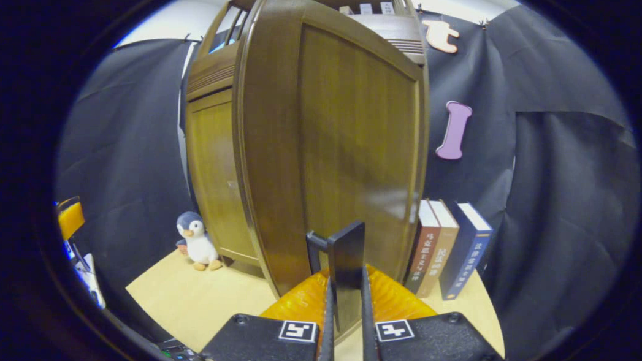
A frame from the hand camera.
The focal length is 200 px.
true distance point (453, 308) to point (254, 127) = 62.6 cm
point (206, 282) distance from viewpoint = 51.5 cm
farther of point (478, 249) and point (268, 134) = Point (478, 249)
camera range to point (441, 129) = 74.2 cm
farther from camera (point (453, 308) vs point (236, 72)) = Point (453, 308)
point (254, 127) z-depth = 10.4 cm
